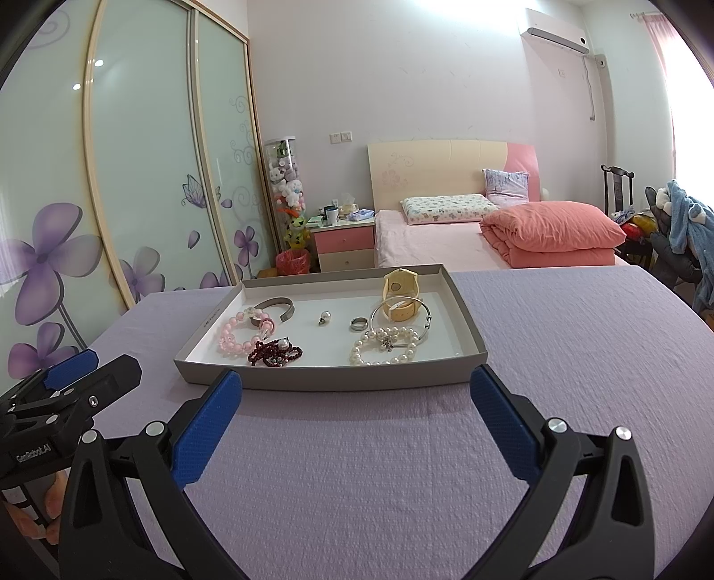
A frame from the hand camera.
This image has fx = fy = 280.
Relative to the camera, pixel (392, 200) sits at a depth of 2.10 meters.
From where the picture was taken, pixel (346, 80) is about 1.75 meters away.
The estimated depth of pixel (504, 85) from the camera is 1.62 meters.
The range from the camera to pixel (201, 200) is 1.31 meters.
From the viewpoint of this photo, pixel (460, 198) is 1.90 meters away.
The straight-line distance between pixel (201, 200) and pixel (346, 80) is 1.48 meters.
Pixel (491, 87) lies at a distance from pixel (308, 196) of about 1.89 meters.
